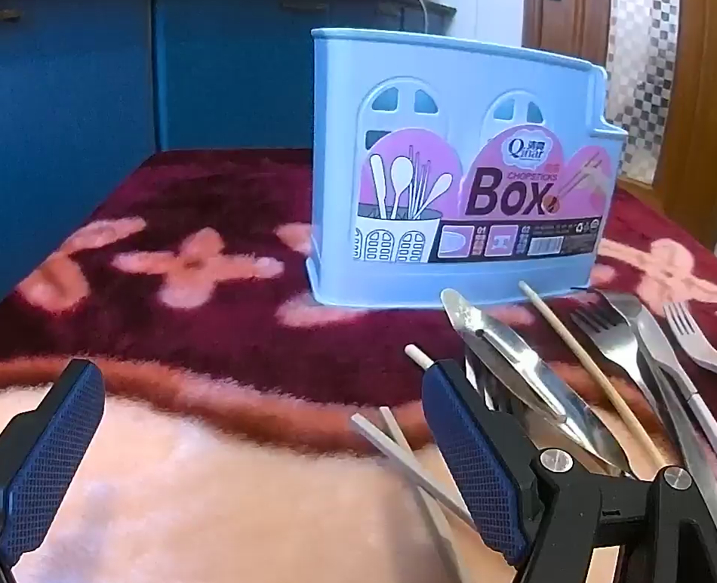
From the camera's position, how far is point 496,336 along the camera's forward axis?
198 mm

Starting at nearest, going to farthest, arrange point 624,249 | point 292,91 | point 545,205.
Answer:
point 545,205, point 624,249, point 292,91

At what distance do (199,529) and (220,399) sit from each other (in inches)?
2.27

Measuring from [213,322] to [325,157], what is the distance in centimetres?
9.7

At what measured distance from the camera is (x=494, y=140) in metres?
0.214

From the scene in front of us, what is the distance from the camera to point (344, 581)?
116mm

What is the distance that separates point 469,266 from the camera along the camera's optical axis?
9.80 inches

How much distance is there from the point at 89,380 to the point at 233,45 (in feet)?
2.437

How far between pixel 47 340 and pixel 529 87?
0.855ft

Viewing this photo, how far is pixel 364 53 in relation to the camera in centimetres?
18.6

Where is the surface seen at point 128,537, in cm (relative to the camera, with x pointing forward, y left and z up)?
(11.3, 6.4, -7.6)

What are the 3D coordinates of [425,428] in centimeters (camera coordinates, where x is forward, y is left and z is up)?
(17.3, -2.7, -5.2)

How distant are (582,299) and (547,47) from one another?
1.440 metres

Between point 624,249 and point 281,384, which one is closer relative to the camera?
point 281,384

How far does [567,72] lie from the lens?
0.204 meters

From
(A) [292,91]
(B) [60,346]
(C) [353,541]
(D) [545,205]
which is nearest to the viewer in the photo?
(C) [353,541]

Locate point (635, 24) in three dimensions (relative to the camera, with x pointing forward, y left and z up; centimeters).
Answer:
(115.7, -97.4, 81.4)

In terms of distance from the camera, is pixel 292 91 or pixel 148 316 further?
pixel 292 91

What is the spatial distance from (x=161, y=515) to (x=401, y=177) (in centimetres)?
17.3

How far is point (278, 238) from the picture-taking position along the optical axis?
313mm

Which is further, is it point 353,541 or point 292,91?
point 292,91

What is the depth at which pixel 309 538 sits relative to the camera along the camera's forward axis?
12.7 centimetres

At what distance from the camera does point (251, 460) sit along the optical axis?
0.149 metres
